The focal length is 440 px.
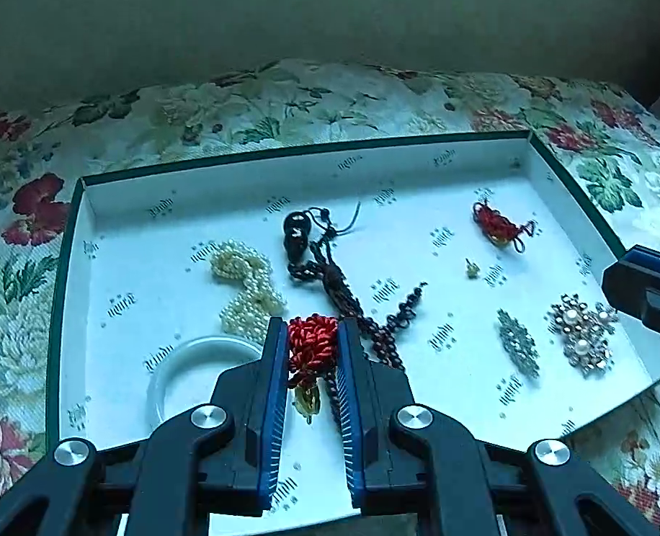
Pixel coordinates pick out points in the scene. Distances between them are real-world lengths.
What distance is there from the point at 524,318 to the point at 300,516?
16.7 cm

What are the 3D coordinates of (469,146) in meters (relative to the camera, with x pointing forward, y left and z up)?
(0.307, -0.103, 0.087)

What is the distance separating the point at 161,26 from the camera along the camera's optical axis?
1.300 feet

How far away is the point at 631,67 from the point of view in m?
0.605

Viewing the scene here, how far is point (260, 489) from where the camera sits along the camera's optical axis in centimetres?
6.7

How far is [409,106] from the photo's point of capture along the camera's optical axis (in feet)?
1.254

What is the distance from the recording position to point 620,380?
8.82 inches

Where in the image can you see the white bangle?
(172,366)

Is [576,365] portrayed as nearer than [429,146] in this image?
Yes

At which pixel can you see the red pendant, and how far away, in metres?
[498,223], 0.275 metres

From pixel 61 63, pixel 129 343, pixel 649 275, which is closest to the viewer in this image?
pixel 649 275

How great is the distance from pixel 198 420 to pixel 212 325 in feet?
0.521

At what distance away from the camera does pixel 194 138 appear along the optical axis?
33.4cm

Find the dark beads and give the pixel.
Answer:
[350, 306]

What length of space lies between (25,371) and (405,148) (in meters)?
0.278

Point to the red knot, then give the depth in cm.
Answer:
(312, 349), 12.2 cm

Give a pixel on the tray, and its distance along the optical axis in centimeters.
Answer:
[141,220], 26.8 centimeters

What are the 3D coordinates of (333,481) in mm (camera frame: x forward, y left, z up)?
(187, -2, -98)

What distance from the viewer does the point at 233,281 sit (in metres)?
0.248

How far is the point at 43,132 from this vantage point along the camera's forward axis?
348 millimetres

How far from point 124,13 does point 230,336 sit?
373mm

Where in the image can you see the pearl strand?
[246, 281]

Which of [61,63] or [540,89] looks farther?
[540,89]
